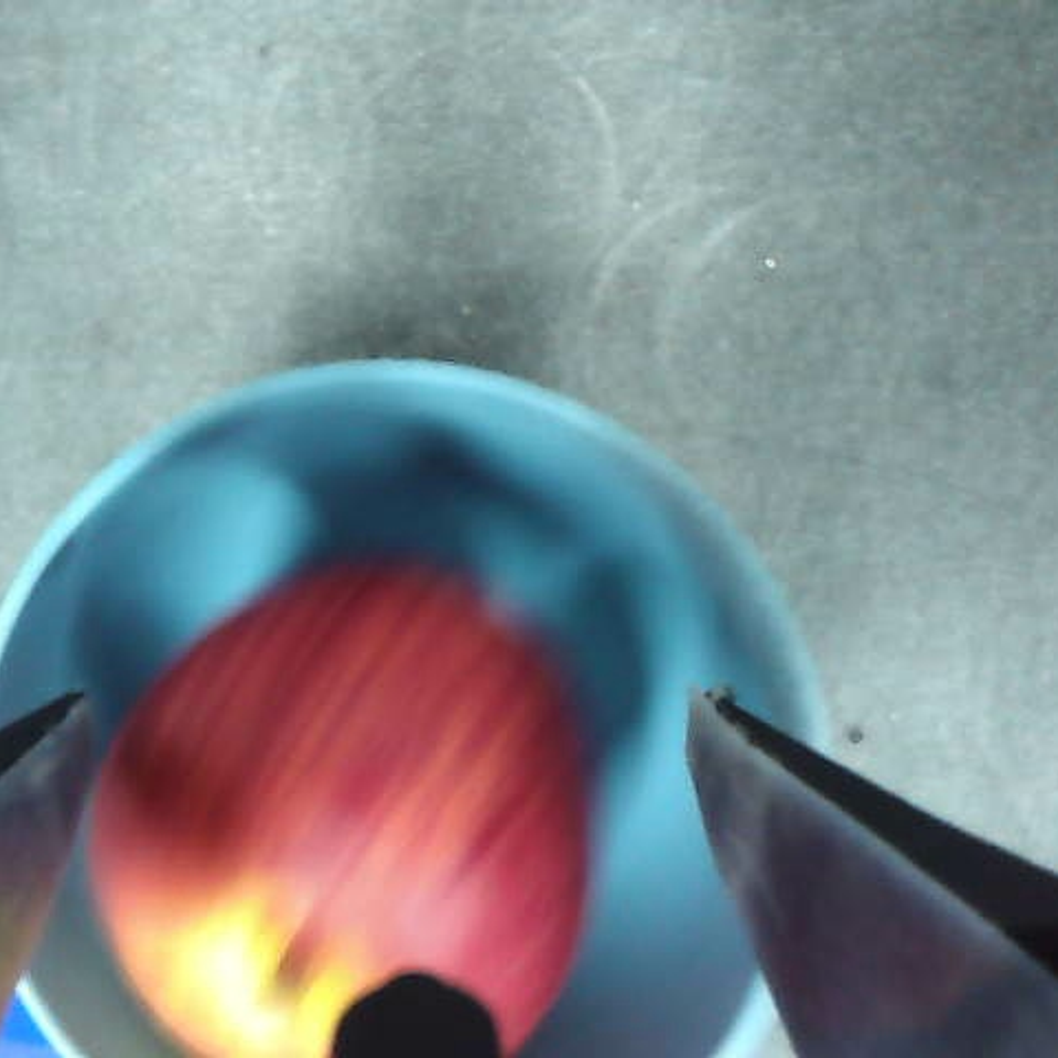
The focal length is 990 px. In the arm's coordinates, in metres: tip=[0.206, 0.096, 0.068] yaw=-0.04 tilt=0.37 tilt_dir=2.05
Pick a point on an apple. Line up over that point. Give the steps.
Apple: pixel (338, 807)
Going straight down, the gripper lands at: (400, 717)
Gap right in the picture ≈ -0.008 m
Gap up in the picture ≈ -0.011 m
Picture right, in the arm's axes = (cos(yaw), sin(yaw)) = (cos(-0.04), sin(-0.04)) = (0.999, -0.040)
Picture up, in the arm's axes = (-sin(yaw), cos(yaw)) = (0.040, 0.999)
Move = gap right · picture right + gap up · picture up = -0.008 · (0.999, -0.040) + (-0.011) · (0.040, 0.999) = (-0.008, -0.011) m
Target = tip + move = (0.206, 0.096) + (-0.008, -0.011) = (0.198, 0.085) m
Distance to move = √((-0.008)² + (-0.011)²) = 0.014 m
Lined up already (within 0.02 m)? 0.014 < 0.02, so yes
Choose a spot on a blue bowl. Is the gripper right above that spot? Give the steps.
Blue bowl: pixel (682, 594)
Going straight down, the gripper lands at: (400, 717)
Gap right in the picture ≈ 0.039 m
Gap up in the picture ≈ 0.015 m
Picture right, in the arm's axes = (cos(yaw), sin(yaw)) = (cos(-0.04), sin(-0.04)) = (0.999, -0.040)
Picture up, in the arm's axes = (-sin(yaw), cos(yaw)) = (0.040, 0.999)
Move = gap right · picture right + gap up · picture up = 0.039 · (0.999, -0.040) + 0.015 · (0.040, 0.999) = (0.040, 0.013) m
Target = tip + move = (0.206, 0.096) + (0.040, 0.013) = (0.246, 0.109) m
Distance to move = √(0.040² + 0.013²) = 0.042 m
Lined up (within 0.02 m)? 0.042 ≥ 0.02, so no
